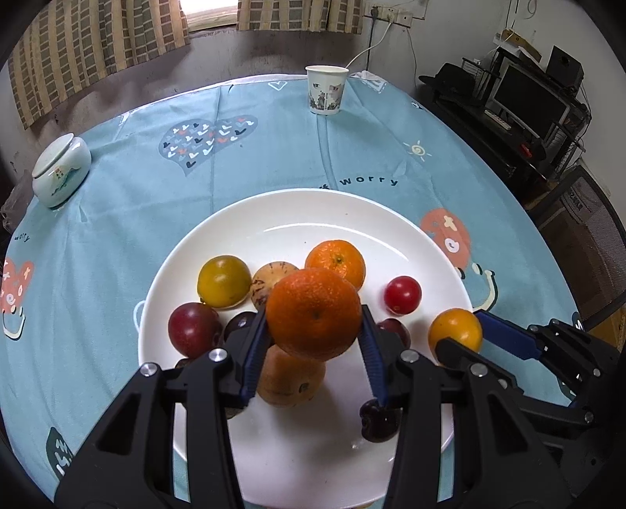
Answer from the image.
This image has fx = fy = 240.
farther one between the dark red plum and the wide white ceramic plate: the wide white ceramic plate
further back: the white paper cup or the yellow-green round fruit seen at 223,280: the white paper cup
farther of the bright orange mandarin and the small red cherry-like fruit seen at 403,295: the small red cherry-like fruit
